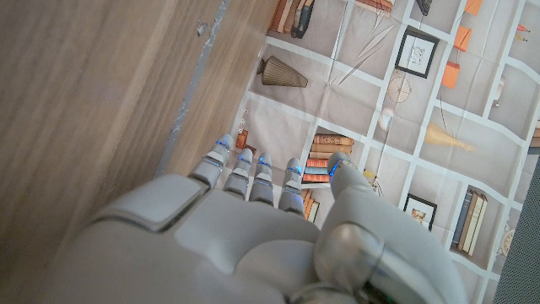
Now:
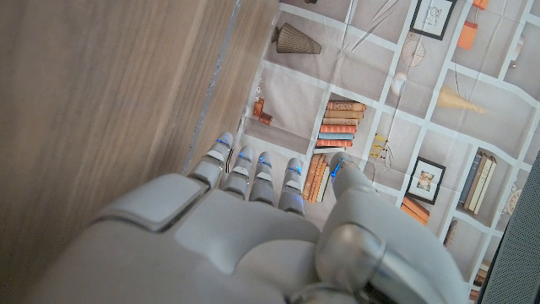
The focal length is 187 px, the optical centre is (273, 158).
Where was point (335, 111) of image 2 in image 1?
[322, 144]
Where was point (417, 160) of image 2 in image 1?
[407, 197]
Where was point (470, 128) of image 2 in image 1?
[459, 165]
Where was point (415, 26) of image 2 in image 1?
[400, 64]
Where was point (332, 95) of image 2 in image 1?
[319, 128]
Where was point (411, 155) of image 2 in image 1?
[401, 192]
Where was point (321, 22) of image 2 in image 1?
[308, 56]
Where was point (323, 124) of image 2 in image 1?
[310, 158]
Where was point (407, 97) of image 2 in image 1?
[395, 133]
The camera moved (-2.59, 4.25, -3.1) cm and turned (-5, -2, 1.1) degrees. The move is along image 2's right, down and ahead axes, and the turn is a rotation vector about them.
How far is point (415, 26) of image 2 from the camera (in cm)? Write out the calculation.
Same point in image 1: (400, 64)
Lens distortion: small, but non-square pixels can throw off triangulation
Estimated depth: about 51.0 cm
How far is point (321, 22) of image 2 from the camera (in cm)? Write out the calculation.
Same point in image 1: (308, 56)
Lens distortion: small, but non-square pixels can throw off triangulation
Estimated depth: about 50.4 cm
